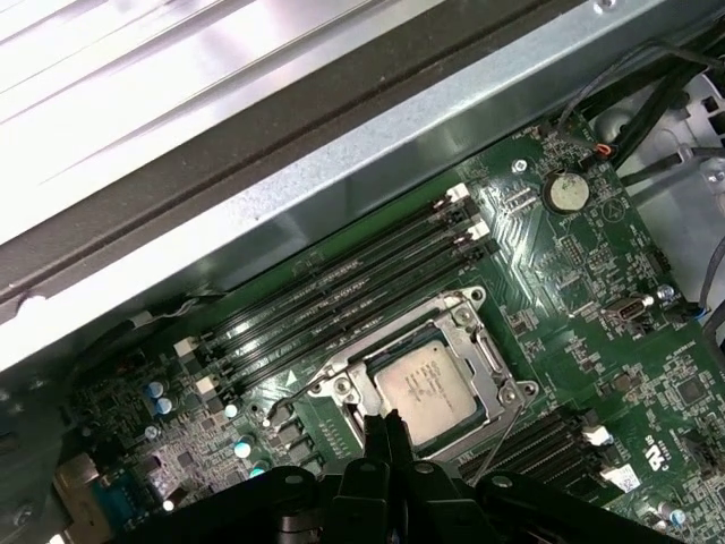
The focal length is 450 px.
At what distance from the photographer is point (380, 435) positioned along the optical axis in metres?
0.14

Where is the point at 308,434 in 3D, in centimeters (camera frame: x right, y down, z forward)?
(-2.6, 7.8, 22.6)

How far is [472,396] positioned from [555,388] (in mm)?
46

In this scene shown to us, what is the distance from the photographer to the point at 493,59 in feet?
0.26

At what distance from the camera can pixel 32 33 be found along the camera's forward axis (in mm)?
248

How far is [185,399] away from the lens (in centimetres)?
22.4

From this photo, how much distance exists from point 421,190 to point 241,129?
16.0 centimetres

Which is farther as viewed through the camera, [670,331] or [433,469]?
[670,331]

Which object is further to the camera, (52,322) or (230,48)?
(230,48)

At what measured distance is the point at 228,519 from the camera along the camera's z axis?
8.9cm

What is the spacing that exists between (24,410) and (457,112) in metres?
0.18

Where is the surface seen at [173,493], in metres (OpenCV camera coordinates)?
(-0.093, 0.107, 0.223)

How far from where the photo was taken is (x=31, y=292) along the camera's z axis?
0.249ft

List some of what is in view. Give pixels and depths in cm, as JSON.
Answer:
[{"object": "cpu", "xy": [428, 391], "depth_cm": 22.0}]

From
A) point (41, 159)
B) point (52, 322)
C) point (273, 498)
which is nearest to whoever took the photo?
point (52, 322)

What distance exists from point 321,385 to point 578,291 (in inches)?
5.54

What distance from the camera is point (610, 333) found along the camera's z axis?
0.759 ft

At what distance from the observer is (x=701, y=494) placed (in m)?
0.23
